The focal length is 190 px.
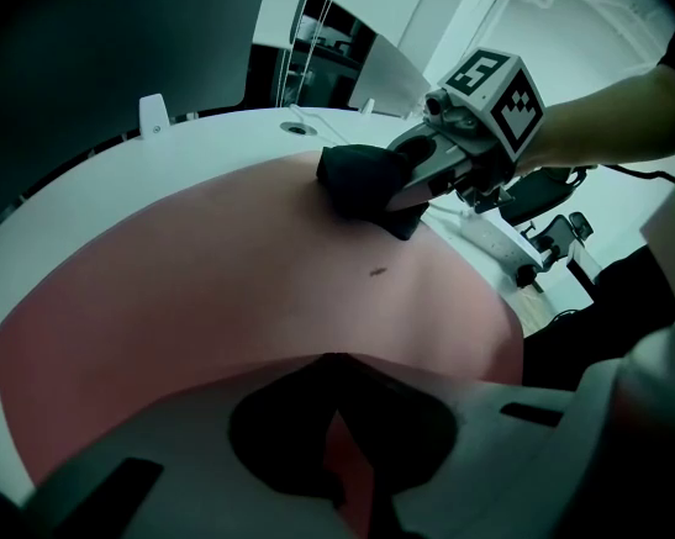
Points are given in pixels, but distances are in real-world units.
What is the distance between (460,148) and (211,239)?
0.683 ft

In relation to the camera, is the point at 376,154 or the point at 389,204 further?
the point at 389,204

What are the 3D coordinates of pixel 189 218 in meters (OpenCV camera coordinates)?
(-0.113, -0.038, 0.116)

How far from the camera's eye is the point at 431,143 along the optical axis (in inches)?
5.80

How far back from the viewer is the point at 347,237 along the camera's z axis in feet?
0.525

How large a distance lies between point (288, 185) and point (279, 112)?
0.265 meters

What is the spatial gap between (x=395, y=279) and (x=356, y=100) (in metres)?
0.578

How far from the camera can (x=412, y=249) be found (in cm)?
18.2

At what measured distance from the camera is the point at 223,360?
0.083 meters

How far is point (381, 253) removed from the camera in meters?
0.164

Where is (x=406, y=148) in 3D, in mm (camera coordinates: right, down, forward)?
(76, -131, 174)

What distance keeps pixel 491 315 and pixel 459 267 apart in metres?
0.067

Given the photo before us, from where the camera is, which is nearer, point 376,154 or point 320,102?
point 376,154

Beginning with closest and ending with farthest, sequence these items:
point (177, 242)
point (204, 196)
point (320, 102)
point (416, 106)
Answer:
point (177, 242) → point (204, 196) → point (320, 102) → point (416, 106)

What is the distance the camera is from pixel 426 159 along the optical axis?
14.6 cm

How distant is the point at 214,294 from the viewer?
0.322 ft

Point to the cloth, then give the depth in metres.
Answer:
[358, 181], 0.141 metres

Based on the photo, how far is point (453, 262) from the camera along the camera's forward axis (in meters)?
0.197
